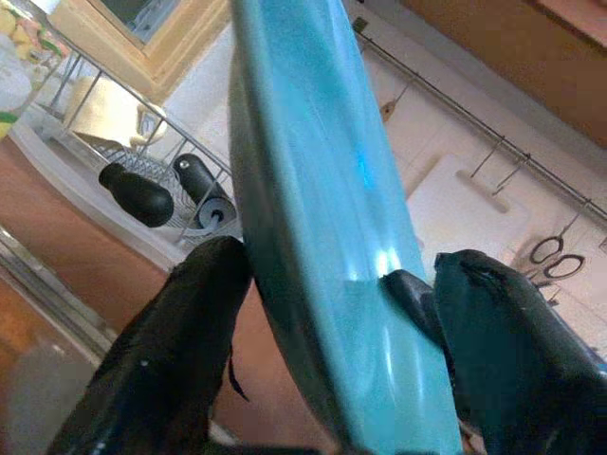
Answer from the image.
Operator: Compare the depth of pixel (x=55, y=217) and pixel (x=414, y=59). Which is farther?
Robot: pixel (x=414, y=59)
Operator: Of the two, pixel (x=73, y=142) and pixel (x=71, y=29), which one is farther back?
Robot: pixel (x=71, y=29)
Operator: What's the distance to pixel (x=37, y=85) from the camera position, in cm? Digits only.
Robot: 32.9
